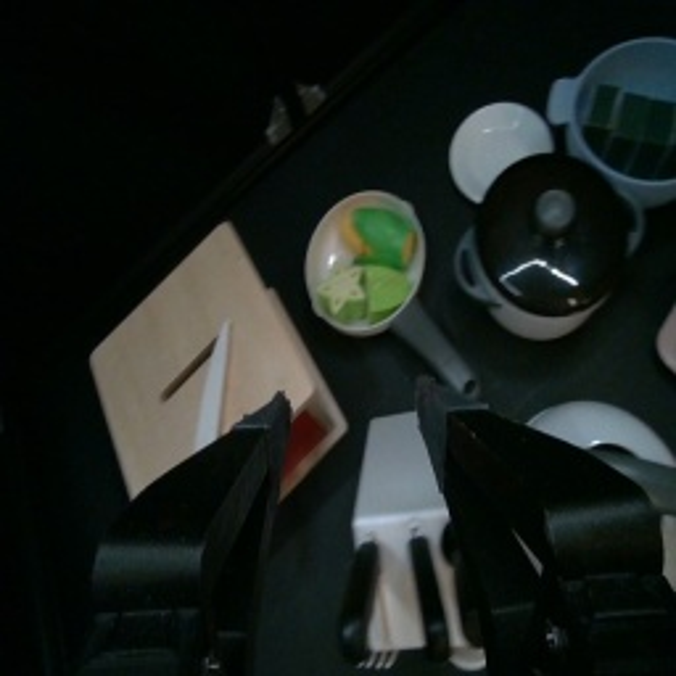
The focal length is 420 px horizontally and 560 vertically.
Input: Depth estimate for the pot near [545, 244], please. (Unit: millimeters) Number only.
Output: 333
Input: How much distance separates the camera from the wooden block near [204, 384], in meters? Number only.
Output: 0.32
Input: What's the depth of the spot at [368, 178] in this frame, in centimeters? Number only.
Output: 49
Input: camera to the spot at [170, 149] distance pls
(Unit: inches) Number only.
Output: 19
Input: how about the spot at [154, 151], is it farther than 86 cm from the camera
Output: No
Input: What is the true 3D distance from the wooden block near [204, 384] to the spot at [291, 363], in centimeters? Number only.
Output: 7
